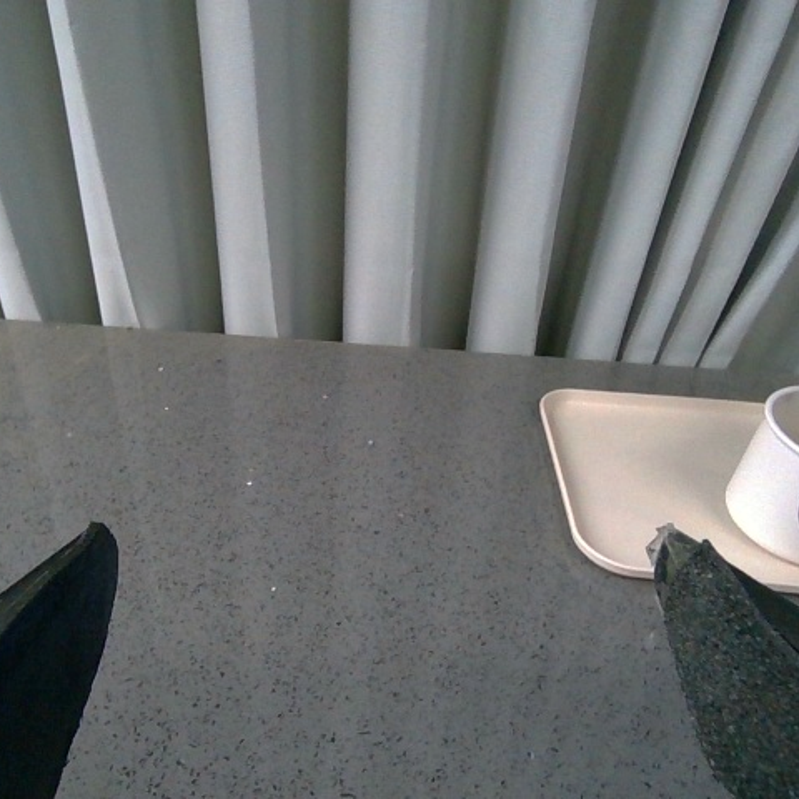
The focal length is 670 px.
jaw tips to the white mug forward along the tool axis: 24.3 cm
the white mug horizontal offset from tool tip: 27.8 cm right
